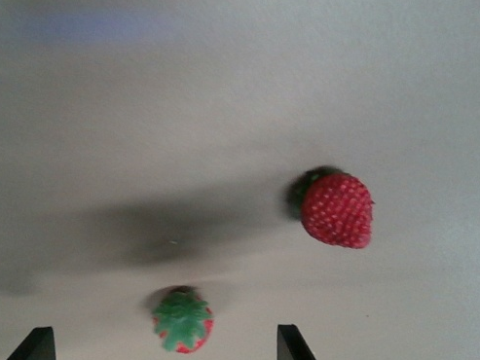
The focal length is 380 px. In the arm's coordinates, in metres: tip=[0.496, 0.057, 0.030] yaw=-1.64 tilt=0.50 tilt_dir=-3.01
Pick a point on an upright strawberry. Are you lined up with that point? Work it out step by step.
Upright strawberry: at (181, 319)
Going straight down, the gripper lands at: (161, 271)
Offset right in the image ≈ 0.007 m
Offset up in the image ≈ -0.016 m
Image right, in the arm's axes = (cos(yaw), sin(yaw)) = (cos(-1.64), sin(-1.64)) = (-0.069, -0.998)
Image up, in the arm's axes = (-sin(yaw), cos(yaw)) = (0.998, -0.069)
Move = offset right · image right + offset up · image up = 0.007 · (-0.069, -0.998) + (-0.016) · (0.998, -0.069) = (-0.016, -0.006) m
Goal = tip + move = (0.496, 0.057) + (-0.016, -0.006) = (0.480, 0.051) m
Distance to move = √((-0.016)² + (-0.006)²) = 0.017 m
Lined up (within 0.02 m)? 0.017 < 0.02, so yes
